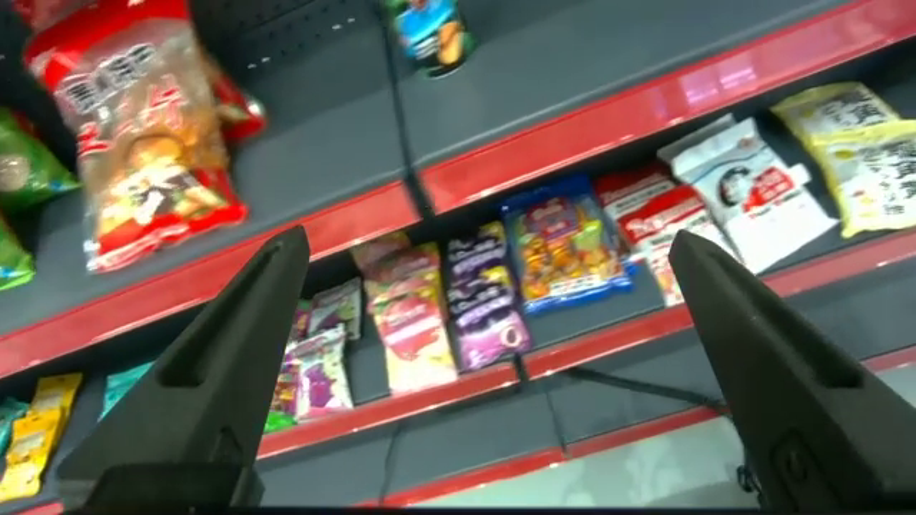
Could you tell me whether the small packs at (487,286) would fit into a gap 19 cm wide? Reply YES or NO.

YES

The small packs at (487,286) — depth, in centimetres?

~78.6 cm

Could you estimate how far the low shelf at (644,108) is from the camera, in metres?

~0.369 m

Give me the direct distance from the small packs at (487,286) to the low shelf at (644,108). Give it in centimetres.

~45.6 cm

